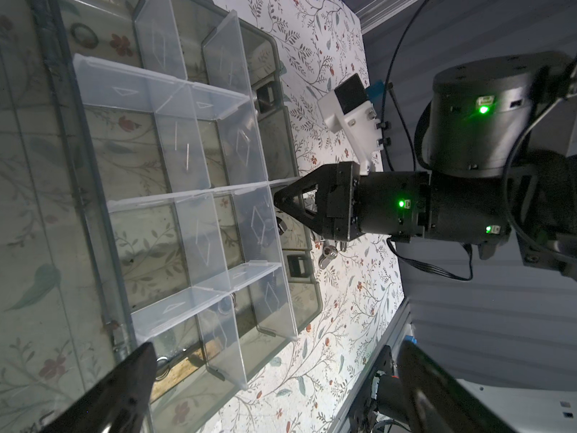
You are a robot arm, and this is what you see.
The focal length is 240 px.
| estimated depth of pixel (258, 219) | 23.7 centimetres |
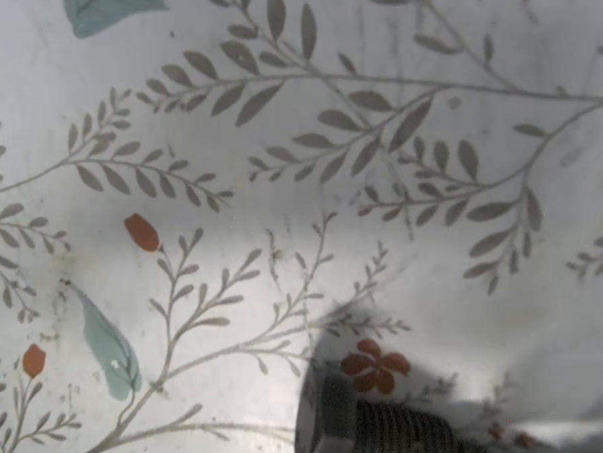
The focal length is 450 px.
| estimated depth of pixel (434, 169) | 9.8 centimetres |
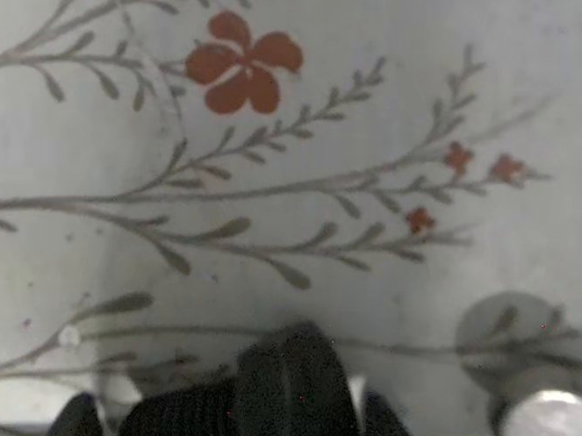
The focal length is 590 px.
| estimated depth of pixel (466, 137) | 8.3 centimetres |
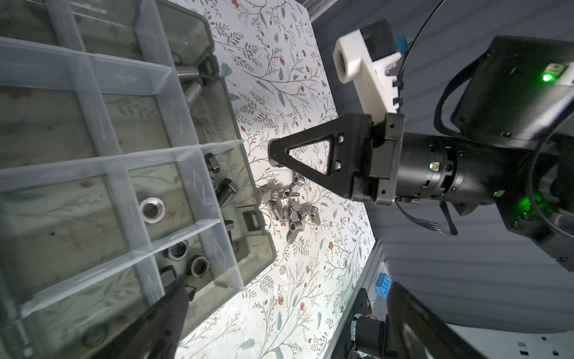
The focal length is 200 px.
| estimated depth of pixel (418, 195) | 18.3 centimetres |
